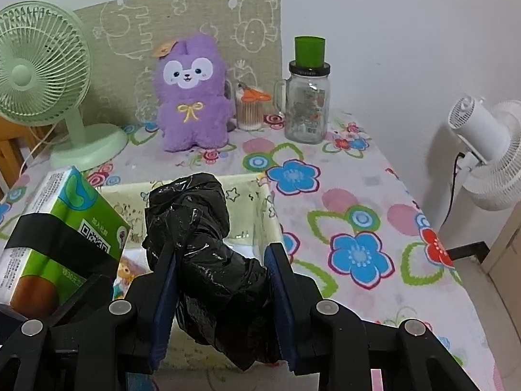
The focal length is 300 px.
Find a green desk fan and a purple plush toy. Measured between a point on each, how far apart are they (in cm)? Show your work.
Green desk fan: at (31, 54), depth ≈ 33.9 cm
Purple plush toy: at (194, 111), depth ≈ 49.5 cm
Difference in the image plane ≈ 23.9 cm
Depth difference = 49.5 − 33.9 = 15.6 cm
Total distance = √(difference in the image plane² + depth difference²) = √(23.9² + 15.6²) = 28.5 cm
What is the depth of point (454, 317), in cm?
21.3
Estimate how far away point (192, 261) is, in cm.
10.5
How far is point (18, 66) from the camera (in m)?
0.335
